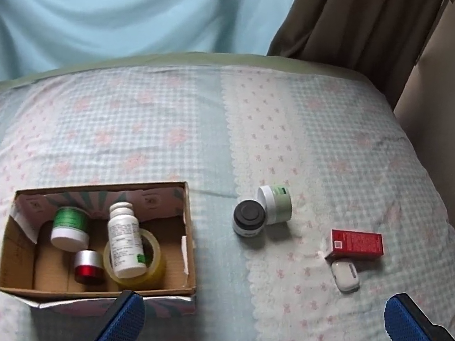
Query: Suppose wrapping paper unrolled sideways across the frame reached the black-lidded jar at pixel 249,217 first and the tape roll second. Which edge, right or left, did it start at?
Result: right
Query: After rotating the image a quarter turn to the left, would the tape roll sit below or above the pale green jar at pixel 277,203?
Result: below
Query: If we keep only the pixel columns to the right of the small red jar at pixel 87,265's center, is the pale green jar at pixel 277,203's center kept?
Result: yes
